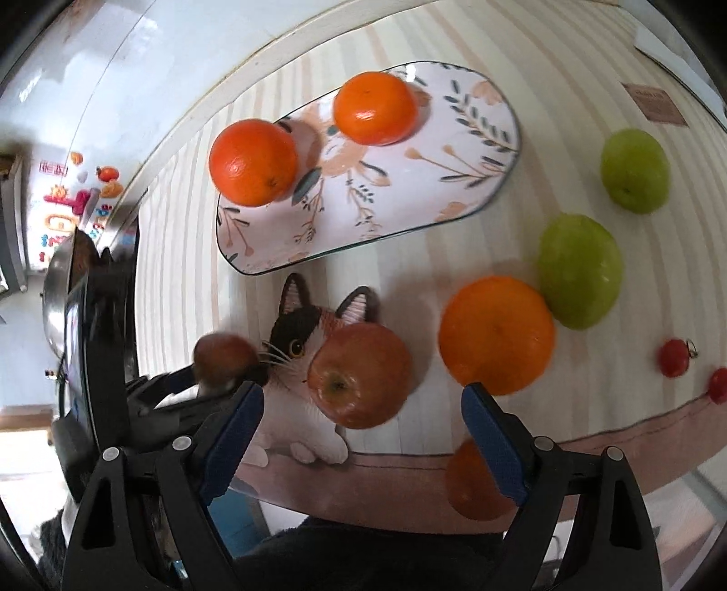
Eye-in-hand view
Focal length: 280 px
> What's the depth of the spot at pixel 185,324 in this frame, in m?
Roughly 0.322 m from the viewpoint.
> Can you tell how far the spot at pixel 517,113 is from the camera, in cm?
Maybe 15.6 cm.
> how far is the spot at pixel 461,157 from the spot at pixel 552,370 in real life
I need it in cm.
About 15.7 cm, straight-line.
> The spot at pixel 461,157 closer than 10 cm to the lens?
no
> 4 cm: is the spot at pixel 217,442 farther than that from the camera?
yes
